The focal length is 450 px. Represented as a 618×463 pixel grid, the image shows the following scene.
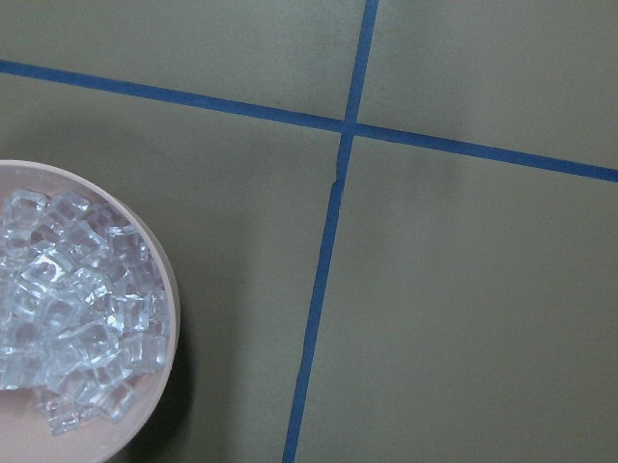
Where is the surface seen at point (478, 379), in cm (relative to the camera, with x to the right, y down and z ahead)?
(14.0, 12.4, 37.0)

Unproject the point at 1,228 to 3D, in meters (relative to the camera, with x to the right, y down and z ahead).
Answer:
(-0.217, -0.001, 0.313)

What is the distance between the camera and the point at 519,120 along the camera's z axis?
36.4 cm

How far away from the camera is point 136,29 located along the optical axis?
0.36m

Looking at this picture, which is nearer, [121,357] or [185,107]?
[121,357]

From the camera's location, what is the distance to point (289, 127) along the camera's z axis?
1.190 ft

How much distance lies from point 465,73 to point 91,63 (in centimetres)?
30.3

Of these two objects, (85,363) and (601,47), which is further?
(601,47)

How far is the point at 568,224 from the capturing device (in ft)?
1.20

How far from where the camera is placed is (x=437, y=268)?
1.205ft

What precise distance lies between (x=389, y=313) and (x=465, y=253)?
80 millimetres

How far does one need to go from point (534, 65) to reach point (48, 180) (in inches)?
14.75

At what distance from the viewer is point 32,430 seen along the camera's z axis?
320 mm

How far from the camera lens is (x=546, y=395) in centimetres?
37.1

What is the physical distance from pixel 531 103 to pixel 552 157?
0.05 meters

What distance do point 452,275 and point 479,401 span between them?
10.8cm

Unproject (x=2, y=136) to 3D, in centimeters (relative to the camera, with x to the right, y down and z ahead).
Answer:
(-25.0, -7.6, 36.1)

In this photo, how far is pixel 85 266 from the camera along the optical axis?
1.016ft

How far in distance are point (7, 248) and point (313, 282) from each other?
0.732 ft

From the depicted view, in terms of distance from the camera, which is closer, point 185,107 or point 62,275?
point 62,275

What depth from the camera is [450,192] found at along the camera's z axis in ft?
1.20
